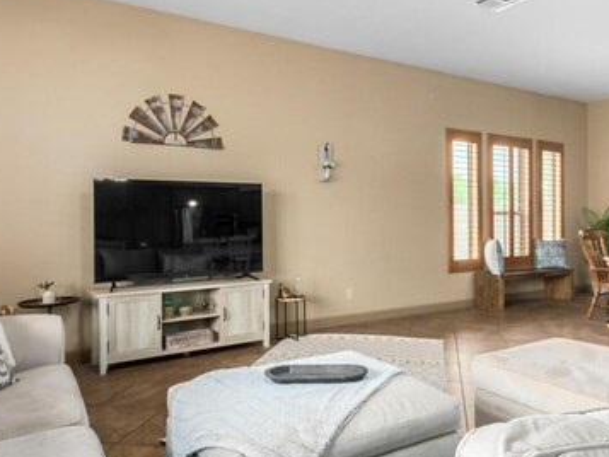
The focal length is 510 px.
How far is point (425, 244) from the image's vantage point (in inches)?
234

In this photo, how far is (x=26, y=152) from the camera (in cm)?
385

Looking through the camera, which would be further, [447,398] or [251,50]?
[251,50]

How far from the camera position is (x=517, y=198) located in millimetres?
6769

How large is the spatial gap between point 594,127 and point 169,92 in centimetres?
629

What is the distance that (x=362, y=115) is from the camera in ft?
17.7

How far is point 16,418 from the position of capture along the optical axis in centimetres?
200

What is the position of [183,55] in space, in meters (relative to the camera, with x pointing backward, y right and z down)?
(-4.38, -1.04, -1.51)

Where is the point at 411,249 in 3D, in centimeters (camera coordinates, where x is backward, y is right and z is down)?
(-583, 123, 23)

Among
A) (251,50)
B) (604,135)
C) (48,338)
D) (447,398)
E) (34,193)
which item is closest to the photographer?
(447,398)

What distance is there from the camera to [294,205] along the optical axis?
198 inches

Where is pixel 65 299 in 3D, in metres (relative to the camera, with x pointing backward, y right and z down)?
(-3.90, -1.72, 0.50)

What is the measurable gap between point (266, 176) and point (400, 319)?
217 cm

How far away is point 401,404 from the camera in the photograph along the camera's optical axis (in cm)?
206

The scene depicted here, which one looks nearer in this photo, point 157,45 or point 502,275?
point 157,45

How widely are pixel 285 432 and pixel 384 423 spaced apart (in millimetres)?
373

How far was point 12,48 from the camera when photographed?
375 cm

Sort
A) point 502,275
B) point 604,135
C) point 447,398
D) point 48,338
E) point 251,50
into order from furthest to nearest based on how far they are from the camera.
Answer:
point 604,135, point 502,275, point 251,50, point 48,338, point 447,398

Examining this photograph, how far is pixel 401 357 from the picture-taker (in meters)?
4.23

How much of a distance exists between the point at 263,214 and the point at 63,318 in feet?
5.97

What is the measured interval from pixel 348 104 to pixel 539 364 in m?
3.55

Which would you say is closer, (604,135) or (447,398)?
(447,398)

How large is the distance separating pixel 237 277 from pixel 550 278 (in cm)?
443
